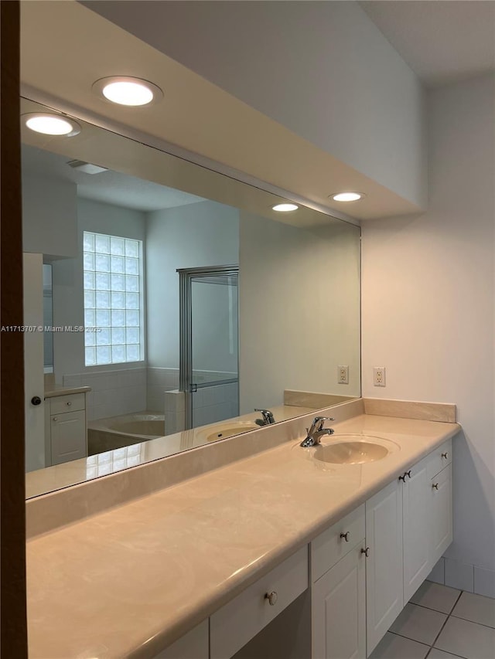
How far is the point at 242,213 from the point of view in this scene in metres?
2.16

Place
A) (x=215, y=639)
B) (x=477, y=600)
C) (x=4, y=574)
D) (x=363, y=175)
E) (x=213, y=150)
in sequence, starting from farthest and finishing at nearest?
(x=477, y=600) → (x=363, y=175) → (x=213, y=150) → (x=215, y=639) → (x=4, y=574)

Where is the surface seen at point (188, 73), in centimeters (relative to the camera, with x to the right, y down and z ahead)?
(-14, -60, 118)

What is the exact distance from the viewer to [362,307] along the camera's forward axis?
9.82 feet

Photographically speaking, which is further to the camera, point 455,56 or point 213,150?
point 455,56

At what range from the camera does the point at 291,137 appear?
1.61 metres

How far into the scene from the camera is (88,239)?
1484mm

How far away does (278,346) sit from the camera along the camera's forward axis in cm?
258

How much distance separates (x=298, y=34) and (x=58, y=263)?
1.00 m

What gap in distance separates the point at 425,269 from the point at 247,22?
1791 mm

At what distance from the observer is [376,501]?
5.97ft

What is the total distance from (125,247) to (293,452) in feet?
3.66

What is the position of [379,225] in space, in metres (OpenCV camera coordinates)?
(0.76, -0.59, 2.93)

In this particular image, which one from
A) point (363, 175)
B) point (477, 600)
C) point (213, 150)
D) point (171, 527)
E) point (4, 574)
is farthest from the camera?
point (477, 600)

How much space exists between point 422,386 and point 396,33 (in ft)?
5.65

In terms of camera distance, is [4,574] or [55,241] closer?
[4,574]

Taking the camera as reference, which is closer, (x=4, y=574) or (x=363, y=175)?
(x=4, y=574)

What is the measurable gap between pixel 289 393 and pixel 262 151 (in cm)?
129

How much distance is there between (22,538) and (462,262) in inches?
103

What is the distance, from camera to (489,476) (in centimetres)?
263

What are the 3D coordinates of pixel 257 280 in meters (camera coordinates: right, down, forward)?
(0.05, -0.23, 2.39)

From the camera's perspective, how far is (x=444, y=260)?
2.72m

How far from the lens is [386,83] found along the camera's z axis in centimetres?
224
